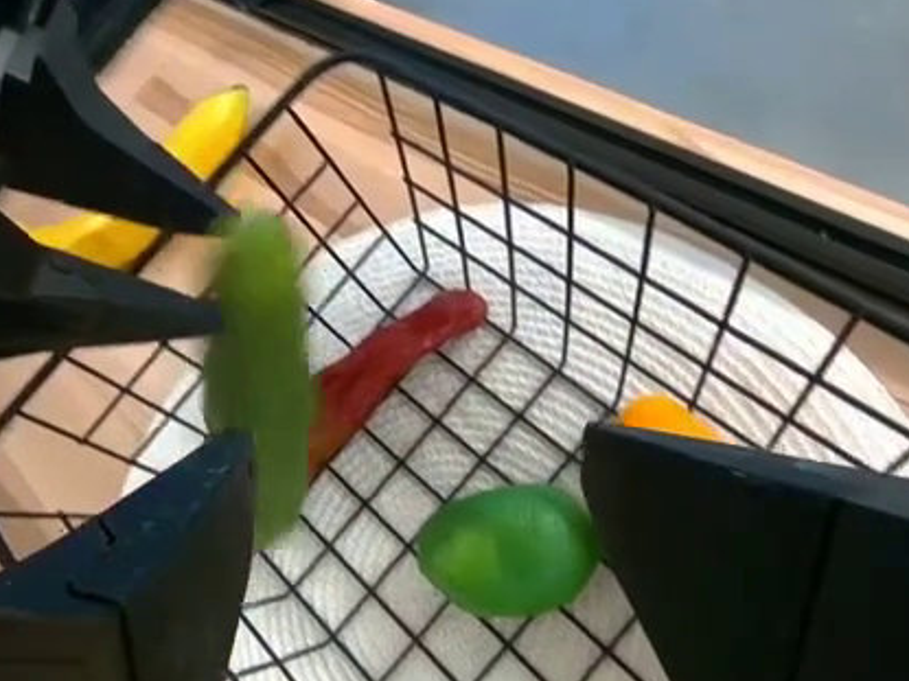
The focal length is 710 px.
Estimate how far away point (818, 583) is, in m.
0.061
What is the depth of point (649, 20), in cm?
137.1
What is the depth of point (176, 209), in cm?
21.9
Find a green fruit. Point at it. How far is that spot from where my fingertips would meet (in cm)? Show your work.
Where the fingertips would meet: pixel (426, 453), depth: about 10.9 cm
Green fruit: pixel (507, 541), depth: about 25.8 cm
Forward = object depth - fingertip depth = 25.8 - 10.9 = 14.9 cm
Right of the fingertips: about 4.4 cm
Down from the fingertips: about 5.7 cm
Straight-line distance = sqrt(forward^2 + right^2 + down^2) = sqrt(14.9^2 + 4.4^2 + 5.7^2) = 16.5 cm
